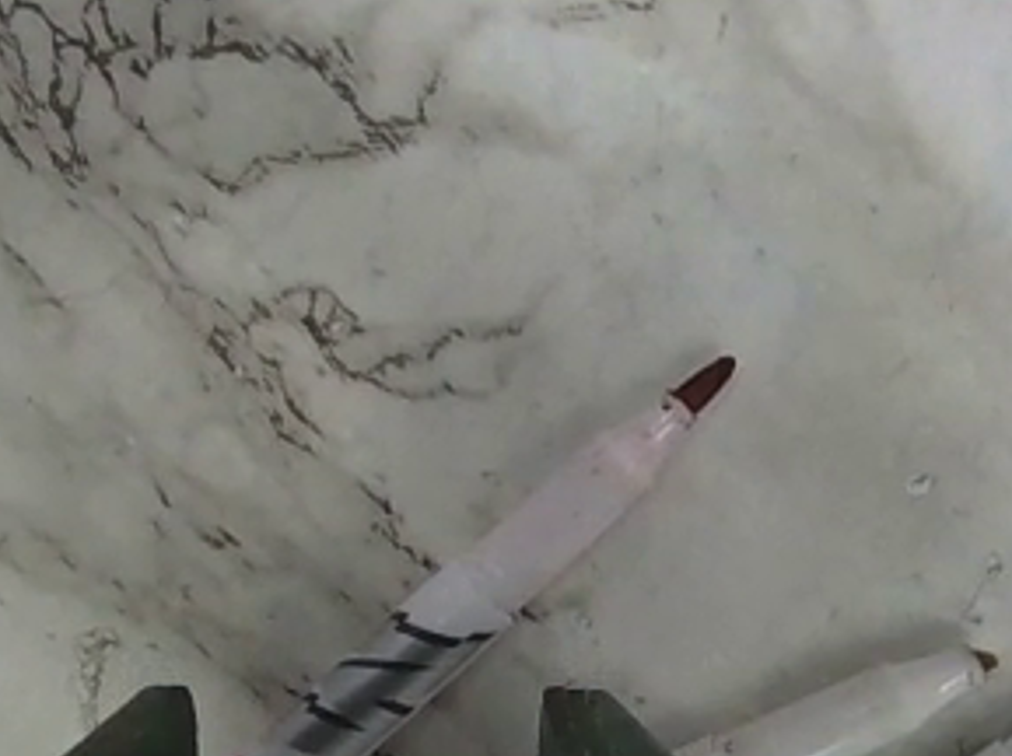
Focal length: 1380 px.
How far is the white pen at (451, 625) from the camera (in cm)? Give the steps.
Physical span ≈ 1.0 cm
Opposite edges: (418, 589), (479, 656)
Span in pixels = √((479 - 418)² + (656 - 589)²) = 91 px
Distance from the camera = focal length · physical span / span in pixels = 1380 · 1.0 / 91 = 15.2 cm
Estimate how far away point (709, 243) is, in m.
0.145
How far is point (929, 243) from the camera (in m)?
0.141
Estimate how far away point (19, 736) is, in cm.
17.4
